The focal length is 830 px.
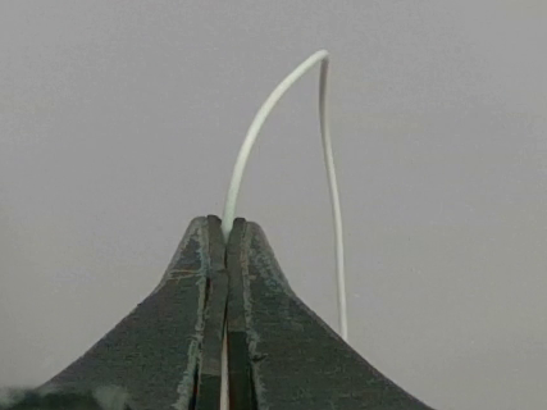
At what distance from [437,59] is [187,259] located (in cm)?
24.1

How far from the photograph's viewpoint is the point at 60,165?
1.091 ft

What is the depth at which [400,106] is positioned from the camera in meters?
0.345

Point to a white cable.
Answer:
[272, 101]

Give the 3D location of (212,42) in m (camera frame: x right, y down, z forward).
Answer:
(-0.025, -0.064, 0.324)

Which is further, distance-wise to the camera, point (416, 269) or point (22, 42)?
point (416, 269)

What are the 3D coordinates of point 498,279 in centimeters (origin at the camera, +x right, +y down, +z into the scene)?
(9.9, 3.3, 37.9)

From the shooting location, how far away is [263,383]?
8.1 cm

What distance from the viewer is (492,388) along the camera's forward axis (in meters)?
0.398

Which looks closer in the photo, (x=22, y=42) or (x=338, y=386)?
(x=338, y=386)

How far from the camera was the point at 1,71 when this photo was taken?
316mm

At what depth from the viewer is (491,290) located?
1.247 feet

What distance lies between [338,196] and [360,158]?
0.019 metres

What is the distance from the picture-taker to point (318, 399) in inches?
3.03

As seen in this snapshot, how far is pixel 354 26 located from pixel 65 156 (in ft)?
0.417

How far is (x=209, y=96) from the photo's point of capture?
1.088 feet

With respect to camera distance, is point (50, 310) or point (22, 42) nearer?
point (22, 42)
